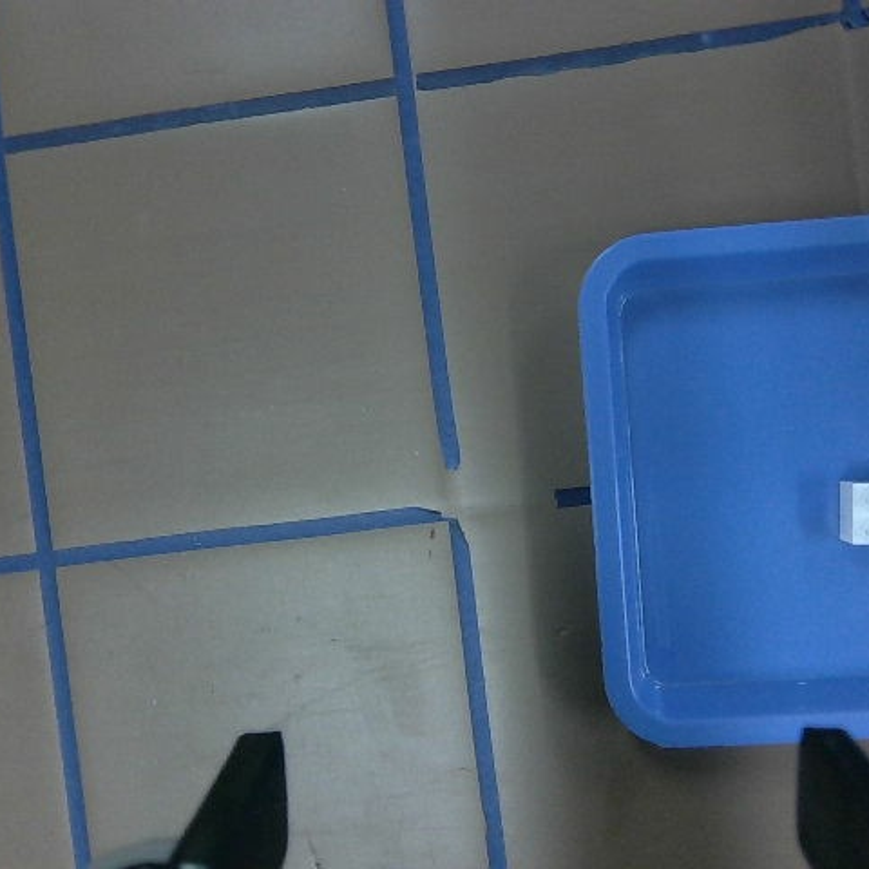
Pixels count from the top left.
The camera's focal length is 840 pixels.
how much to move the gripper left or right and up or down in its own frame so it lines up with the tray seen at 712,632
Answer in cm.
right: 11.5 centimeters, down: 8.2 centimeters
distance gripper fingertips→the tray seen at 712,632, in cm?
32.7 centimeters
